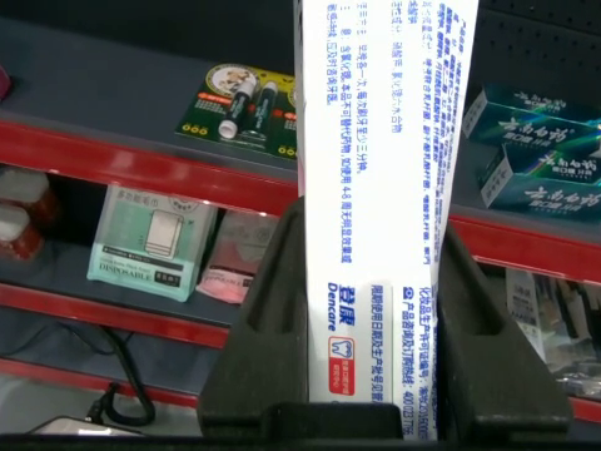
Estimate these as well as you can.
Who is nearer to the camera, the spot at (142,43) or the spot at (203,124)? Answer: Of the spot at (142,43) and the spot at (203,124), the lower depth value goes to the spot at (203,124).
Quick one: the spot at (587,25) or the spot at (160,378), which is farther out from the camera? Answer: Of the spot at (160,378) and the spot at (587,25), the one sitting further away is the spot at (160,378).
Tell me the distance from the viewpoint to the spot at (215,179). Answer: The distance between the lens and the spot at (215,179) is 371 mm.
